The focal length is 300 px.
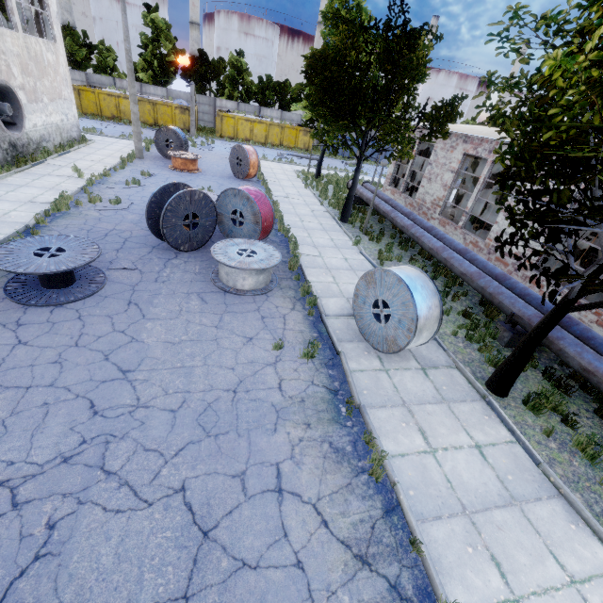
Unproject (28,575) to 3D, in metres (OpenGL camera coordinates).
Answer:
(-3.03, -3.04, -3.34)

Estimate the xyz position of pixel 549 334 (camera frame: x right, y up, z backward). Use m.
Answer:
(6.21, -0.84, -7.55)

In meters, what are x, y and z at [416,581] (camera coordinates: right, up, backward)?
(1.49, -3.61, -3.88)

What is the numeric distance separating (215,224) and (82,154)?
1450cm

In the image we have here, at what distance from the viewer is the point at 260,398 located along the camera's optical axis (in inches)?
230

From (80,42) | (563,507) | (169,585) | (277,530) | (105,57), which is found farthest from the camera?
(105,57)

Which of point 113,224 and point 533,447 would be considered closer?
point 533,447

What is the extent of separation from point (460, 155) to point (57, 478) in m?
18.4

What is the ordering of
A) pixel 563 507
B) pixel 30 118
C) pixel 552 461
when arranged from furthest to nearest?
pixel 30 118
pixel 552 461
pixel 563 507

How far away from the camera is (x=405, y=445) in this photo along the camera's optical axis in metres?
5.52

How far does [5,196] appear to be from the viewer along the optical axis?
1155 centimetres

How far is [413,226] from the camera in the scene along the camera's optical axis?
13.2 meters

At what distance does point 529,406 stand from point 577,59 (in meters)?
6.33

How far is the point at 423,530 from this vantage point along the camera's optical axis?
4.39 meters

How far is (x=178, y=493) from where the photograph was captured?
4254mm

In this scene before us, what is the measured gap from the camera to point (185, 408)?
5375 mm

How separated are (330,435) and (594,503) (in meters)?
4.66

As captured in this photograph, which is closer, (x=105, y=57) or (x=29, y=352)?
(x=29, y=352)

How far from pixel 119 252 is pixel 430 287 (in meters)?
9.17

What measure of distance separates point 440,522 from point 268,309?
5745 mm

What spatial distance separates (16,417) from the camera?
4738 millimetres

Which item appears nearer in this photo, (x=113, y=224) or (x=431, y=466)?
(x=431, y=466)

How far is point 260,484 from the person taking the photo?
14.9ft
